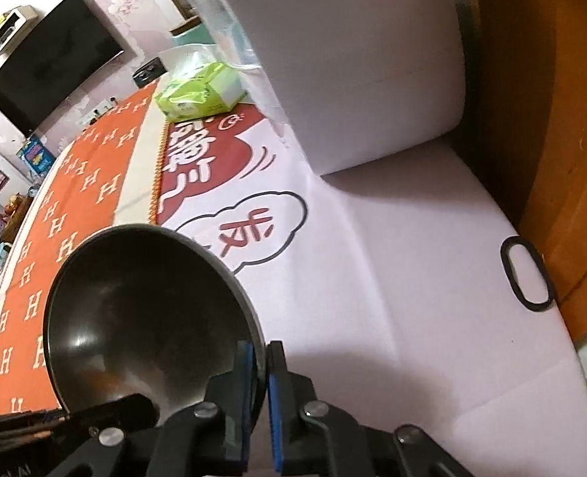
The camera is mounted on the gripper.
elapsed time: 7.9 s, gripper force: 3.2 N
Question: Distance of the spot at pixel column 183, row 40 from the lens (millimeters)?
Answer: Approx. 417 mm.

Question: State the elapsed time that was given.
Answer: The elapsed time is 7.9 s.

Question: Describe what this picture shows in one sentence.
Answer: A gripper reaches toward a dark, round-rimmed container on a pale printed cloth, with a large whitish object, a green packet and a small black loop also on the surface.

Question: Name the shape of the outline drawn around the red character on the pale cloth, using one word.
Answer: Cloud

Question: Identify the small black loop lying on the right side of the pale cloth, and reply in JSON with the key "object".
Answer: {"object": "hair tie or elastic band"}

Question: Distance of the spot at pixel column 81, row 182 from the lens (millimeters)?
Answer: Approx. 496 mm.

